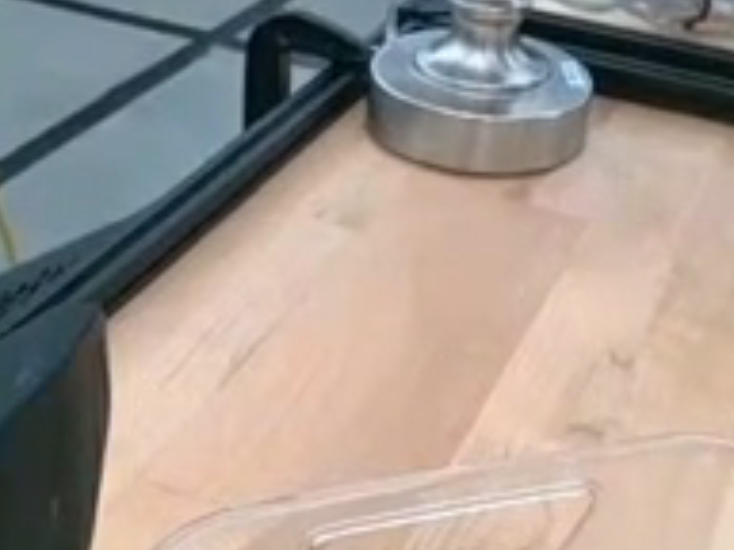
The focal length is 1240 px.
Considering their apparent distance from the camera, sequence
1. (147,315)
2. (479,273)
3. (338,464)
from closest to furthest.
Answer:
(338,464), (147,315), (479,273)

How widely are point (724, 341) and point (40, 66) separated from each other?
236.8 centimetres

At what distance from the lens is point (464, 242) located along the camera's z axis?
0.595 meters

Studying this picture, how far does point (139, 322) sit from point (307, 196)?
13.2 centimetres

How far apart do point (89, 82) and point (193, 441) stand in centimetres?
229.7

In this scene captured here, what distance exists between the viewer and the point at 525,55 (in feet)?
2.258

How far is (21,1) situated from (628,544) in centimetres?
284.4

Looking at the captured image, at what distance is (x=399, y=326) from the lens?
0.534 m

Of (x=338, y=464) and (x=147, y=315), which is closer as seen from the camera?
(x=338, y=464)

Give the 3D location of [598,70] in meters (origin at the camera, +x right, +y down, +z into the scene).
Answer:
(0.140, -0.125, 0.750)

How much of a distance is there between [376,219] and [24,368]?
51.8cm

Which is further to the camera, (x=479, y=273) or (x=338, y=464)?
(x=479, y=273)

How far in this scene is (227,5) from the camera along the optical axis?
10.050 feet

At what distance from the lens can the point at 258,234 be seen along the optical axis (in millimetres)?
589

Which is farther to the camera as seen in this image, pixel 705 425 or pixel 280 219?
pixel 280 219

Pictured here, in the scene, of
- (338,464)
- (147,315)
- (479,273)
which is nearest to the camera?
(338,464)

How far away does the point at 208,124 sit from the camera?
8.213 ft

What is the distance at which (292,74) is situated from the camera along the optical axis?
0.757m

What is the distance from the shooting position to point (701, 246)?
0.607 meters

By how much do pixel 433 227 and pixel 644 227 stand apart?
105mm

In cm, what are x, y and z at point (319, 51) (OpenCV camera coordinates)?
(-2.9, -13.3, 72.2)

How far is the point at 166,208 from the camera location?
22.52 inches

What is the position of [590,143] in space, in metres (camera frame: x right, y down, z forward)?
(0.124, -0.075, 0.694)
